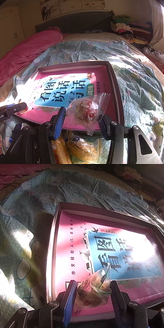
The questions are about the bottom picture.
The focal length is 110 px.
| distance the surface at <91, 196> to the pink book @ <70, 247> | 11 inches |
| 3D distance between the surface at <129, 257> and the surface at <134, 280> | 2 inches |
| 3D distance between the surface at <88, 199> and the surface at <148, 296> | 13 inches |
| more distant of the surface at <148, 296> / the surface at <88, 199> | The surface at <88, 199> |
